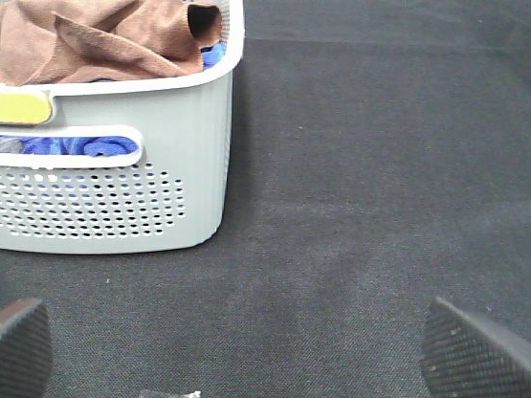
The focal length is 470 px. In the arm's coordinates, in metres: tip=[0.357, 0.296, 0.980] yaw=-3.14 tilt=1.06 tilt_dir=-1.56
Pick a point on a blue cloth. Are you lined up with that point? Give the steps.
Blue cloth: at (77, 146)
Where the gripper would land if it went straight down: below the image
Offset right in the image ≈ -0.111 m
Offset up in the image ≈ 0.190 m
Image right, in the arm's axes = (cos(yaw), sin(yaw)) = (cos(-3.14), sin(-3.14)) = (-1.000, -0.002)
Image up, in the arm's axes = (-sin(yaw), cos(yaw)) = (0.002, -1.000)
Move = offset right * image right + offset up * image up = -0.111 * (-1.000, -0.002) + 0.190 * (0.002, -1.000) = (0.111, -0.190) m
Goal = tip + move = (0.357, 0.296) + (0.111, -0.190) = (0.468, 0.106) m
Length of the move = sqrt(0.111^2 + (-0.190)^2) = 0.220 m
Lined up (within 0.02 m)? 0.220 >= 0.02, so no
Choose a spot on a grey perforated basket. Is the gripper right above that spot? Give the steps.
Grey perforated basket: at (98, 206)
Where the gripper would land if it went straight down: below the image
Offset right in the image ≈ -0.109 m
Offset up in the image ≈ 0.188 m
Image right, in the arm's axes = (cos(yaw), sin(yaw)) = (cos(-3.14), sin(-3.14)) = (-1.000, -0.002)
Image up, in the arm's axes = (-sin(yaw), cos(yaw)) = (0.002, -1.000)
Move = offset right * image right + offset up * image up = -0.109 * (-1.000, -0.002) + 0.188 * (0.002, -1.000) = (0.109, -0.188) m
Goal = tip + move = (0.357, 0.296) + (0.109, -0.188) = (0.466, 0.108) m
Length of the move = sqrt(0.109^2 + (-0.188)^2) = 0.217 m
Lined up (within 0.02 m)? 0.217 >= 0.02, so no
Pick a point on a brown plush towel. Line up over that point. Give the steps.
Brown plush towel: at (98, 43)
Where the gripper would land if it went straight down: below the image
Offset right in the image ≈ -0.128 m
Offset up in the image ≈ 0.345 m
Image right, in the arm's axes = (cos(yaw), sin(yaw)) = (cos(-3.14), sin(-3.14)) = (-1.000, -0.002)
Image up, in the arm's axes = (-sin(yaw), cos(yaw)) = (0.002, -1.000)
Move = offset right * image right + offset up * image up = -0.128 * (-1.000, -0.002) + 0.345 * (0.002, -1.000) = (0.129, -0.345) m
Goal = tip + move = (0.357, 0.296) + (0.129, -0.345) = (0.486, -0.049) m
Length of the move = sqrt(0.129^2 + (-0.345)^2) = 0.368 m
Lined up before the move (within 0.02 m)? 0.368 >= 0.02, so no
